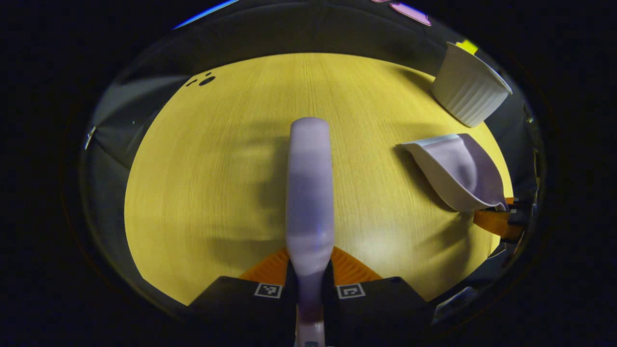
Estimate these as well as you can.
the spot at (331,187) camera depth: 5 in
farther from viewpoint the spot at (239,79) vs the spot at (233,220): The spot at (239,79)
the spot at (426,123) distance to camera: 8 in
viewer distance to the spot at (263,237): 6 in
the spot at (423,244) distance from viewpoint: 5 in
